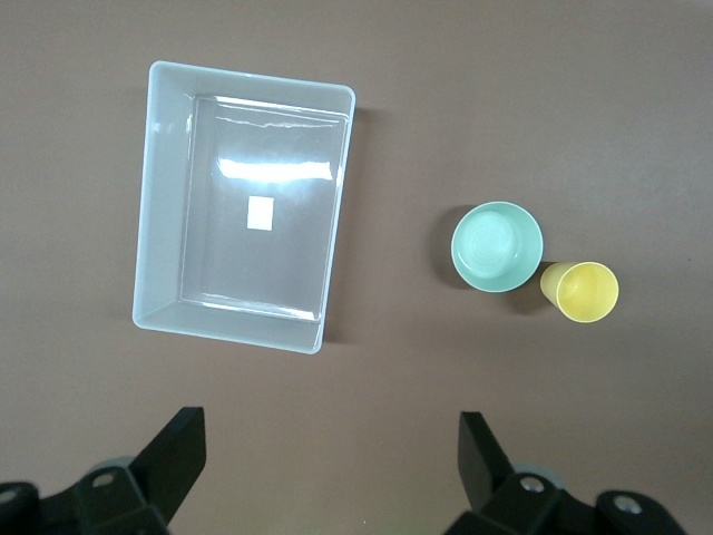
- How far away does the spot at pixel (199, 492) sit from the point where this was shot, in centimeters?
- It's roughly 67.0 cm from the lens.
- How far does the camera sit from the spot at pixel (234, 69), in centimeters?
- 58.7 cm or so.
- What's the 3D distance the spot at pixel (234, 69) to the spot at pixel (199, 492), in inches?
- They're about 24.9 in apart.
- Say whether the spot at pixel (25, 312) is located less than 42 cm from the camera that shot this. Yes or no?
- no
